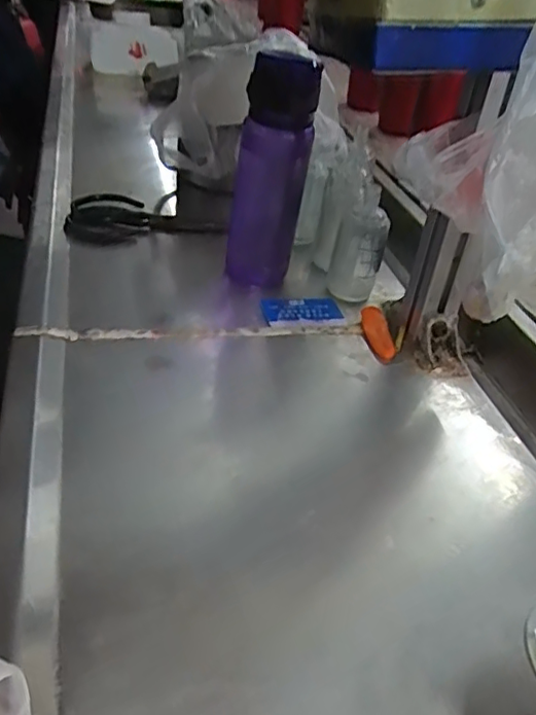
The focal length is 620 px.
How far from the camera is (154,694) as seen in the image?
0.325 m

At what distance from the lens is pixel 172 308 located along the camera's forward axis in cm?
66.1

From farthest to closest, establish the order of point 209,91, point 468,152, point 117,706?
point 209,91 → point 468,152 → point 117,706

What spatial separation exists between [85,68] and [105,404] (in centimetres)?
103.7

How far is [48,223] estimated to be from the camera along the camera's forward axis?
0.724 m

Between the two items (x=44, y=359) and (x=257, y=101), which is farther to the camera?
(x=257, y=101)

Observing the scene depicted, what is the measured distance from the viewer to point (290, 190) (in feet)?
2.081

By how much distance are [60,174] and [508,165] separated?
66.7cm

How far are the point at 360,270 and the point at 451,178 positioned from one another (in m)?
0.242

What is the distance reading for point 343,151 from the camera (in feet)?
2.687

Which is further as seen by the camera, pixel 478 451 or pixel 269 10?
pixel 269 10

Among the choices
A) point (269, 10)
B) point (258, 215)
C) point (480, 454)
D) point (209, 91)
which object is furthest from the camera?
point (269, 10)

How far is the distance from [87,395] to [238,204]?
28.6cm

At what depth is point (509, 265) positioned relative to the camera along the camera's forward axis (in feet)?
1.244

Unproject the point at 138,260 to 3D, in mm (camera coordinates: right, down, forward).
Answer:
(-151, -113, 727)

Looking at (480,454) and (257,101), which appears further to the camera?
(257,101)

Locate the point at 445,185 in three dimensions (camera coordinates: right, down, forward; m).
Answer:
(0.132, -0.127, 0.462)

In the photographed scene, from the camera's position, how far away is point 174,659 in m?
0.339

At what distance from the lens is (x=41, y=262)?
2.218 ft

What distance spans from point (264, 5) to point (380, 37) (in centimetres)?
171.4

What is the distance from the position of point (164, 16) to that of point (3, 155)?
94.2 cm

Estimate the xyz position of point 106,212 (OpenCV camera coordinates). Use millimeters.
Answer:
(-201, -181, 778)

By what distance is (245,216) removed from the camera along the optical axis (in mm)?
675
